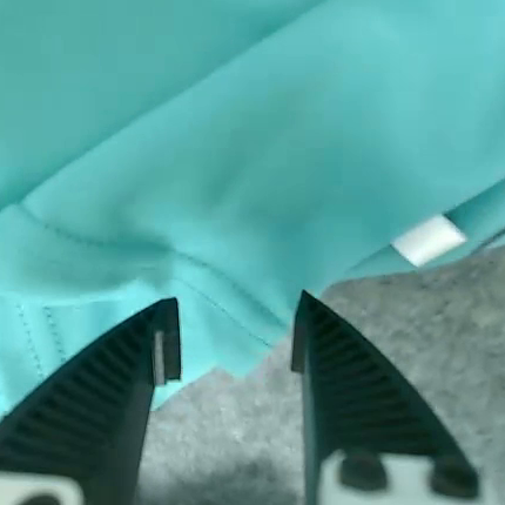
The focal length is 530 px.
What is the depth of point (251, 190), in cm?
13.1
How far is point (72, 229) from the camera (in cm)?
13.4
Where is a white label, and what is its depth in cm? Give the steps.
Location: (426, 238)
Opposite edges: (402, 255), (454, 226)
Size in the image = √((454 − 402)² + (255 − 226)²) = 60 px
Actual size ≈ 1.4 cm
Distance from the camera = focal length × actual size ÷ size in the image = 530 × 1.4 ÷ 60 = 12.4 cm
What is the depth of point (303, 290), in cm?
12.9
